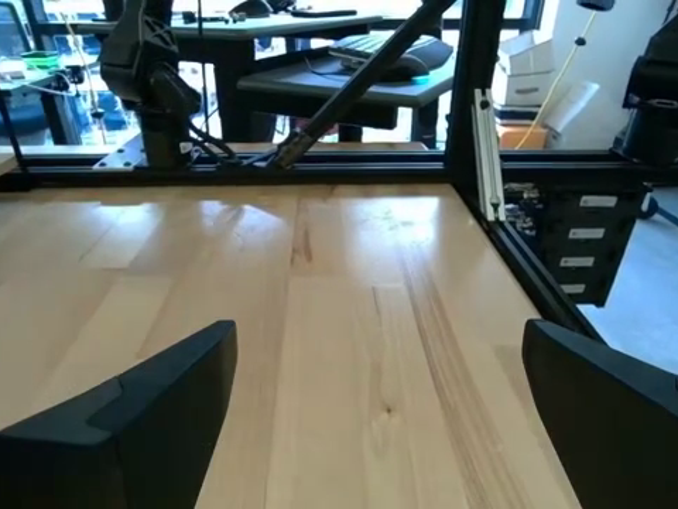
Operator: Give me the depth of the spot at pixel <623, 294>.
Robot: The spot at pixel <623, 294> sits about 1.82 m away.
Operator: What's the z-distance of the spot at pixel <55, 112> from the camera?
Robot: Depth: 1.91 m.
Operator: How long would a straight line from the spot at pixel <154, 48> to the spot at pixel <55, 112> be?
Robot: They're about 1.78 m apart.
Operator: what is distance of the spot at pixel <605, 112> to the camera
Robot: 2.98 m from the camera.
Operator: Can you see whether the spot at pixel <154, 48> or the spot at pixel <177, 276> is farther from the camera?
Robot: The farther one is the spot at pixel <154, 48>.
Operator: The spot at pixel <208, 173> is how far from the camera?
Robot: The depth is 0.55 m.
